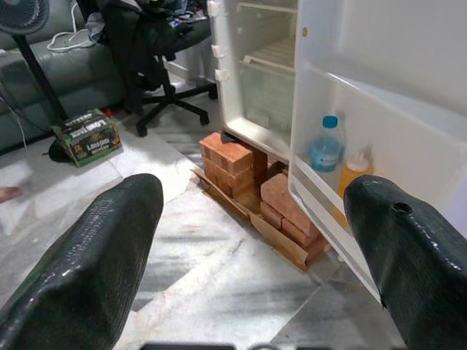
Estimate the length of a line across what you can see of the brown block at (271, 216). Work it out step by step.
Actual span ≈ 8.7 cm
Opposite edges: (260, 207), (281, 224)
Apparent span = √((281 - 260)² + (224 - 207)²) = 27 px
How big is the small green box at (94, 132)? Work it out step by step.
Actual span ≈ 23.5 cm
Opposite edges: (64, 147), (114, 123)
Apparent span = √((114 - 64)² + (147 - 123)²) = 55 px
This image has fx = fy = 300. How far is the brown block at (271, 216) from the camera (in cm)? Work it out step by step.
Depth = focal length · actual span / apparent span = 300 · 8.7 / 27 = 96.7 cm
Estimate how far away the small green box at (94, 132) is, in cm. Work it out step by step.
Depth = focal length · actual span / apparent span = 300 · 23.5 / 55 = 128.2 cm
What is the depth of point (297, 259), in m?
0.882
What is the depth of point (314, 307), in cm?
80.7
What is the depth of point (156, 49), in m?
1.210
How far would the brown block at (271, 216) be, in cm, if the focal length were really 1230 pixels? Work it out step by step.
Depth = focal length · actual span / apparent span = 1230 · 8.7 / 27 = 396.3 cm
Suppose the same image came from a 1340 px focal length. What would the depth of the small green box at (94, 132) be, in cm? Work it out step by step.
Depth = focal length · actual span / apparent span = 1340 · 23.5 / 55 = 572.5 cm
